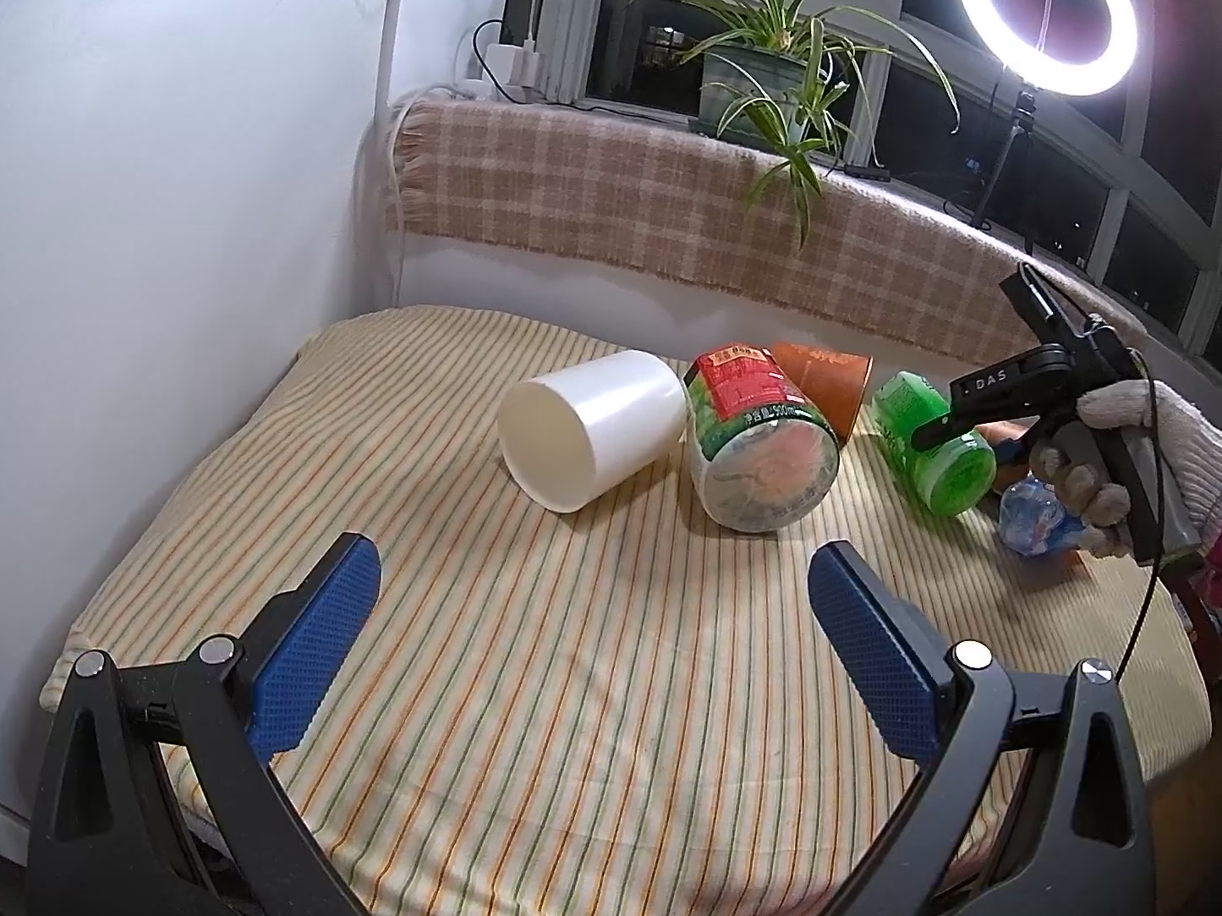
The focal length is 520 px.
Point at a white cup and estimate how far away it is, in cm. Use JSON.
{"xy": [576, 430], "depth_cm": 25.4}
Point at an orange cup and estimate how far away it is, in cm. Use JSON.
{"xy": [830, 376], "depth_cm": 37.4}
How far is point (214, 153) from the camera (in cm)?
25.6
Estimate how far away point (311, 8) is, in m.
0.283
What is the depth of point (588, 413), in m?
0.256
